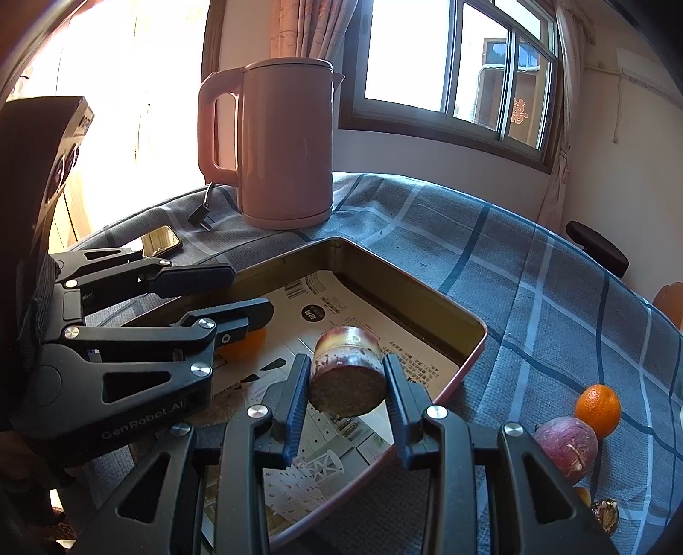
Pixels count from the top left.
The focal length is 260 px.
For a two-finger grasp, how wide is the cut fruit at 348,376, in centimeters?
2.8 centimetres

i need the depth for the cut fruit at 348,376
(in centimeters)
9.4 centimetres

